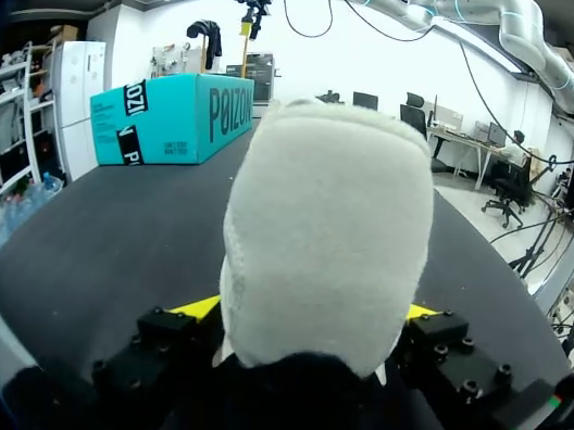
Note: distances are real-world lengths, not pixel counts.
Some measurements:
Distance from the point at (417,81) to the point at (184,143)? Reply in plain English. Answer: About 3.50 m.
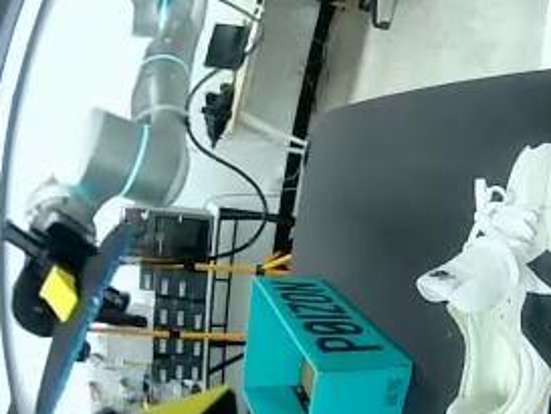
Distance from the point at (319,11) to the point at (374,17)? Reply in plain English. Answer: About 1.20 m.
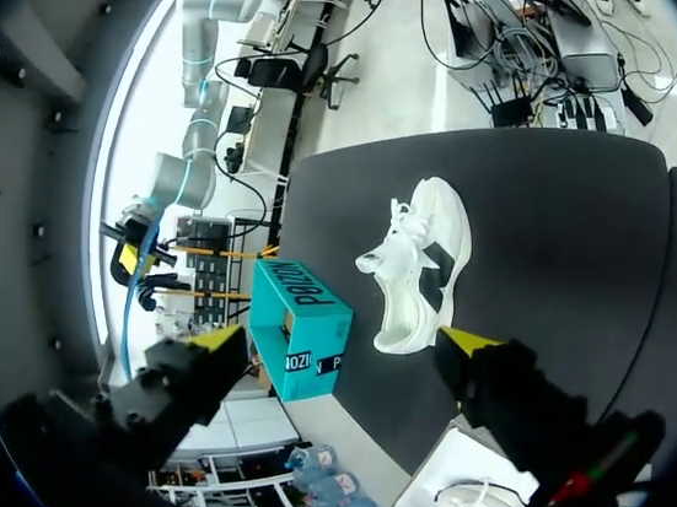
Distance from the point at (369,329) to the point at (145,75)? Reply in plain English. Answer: About 3.72 m.
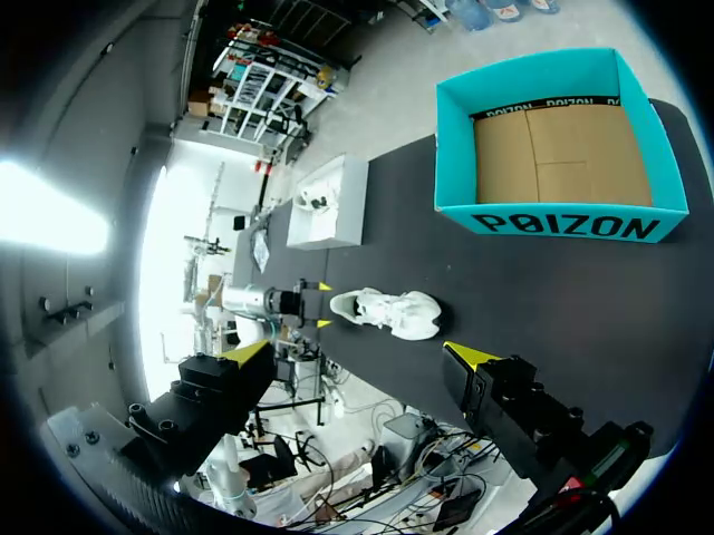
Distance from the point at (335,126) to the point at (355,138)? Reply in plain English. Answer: About 0.68 m.
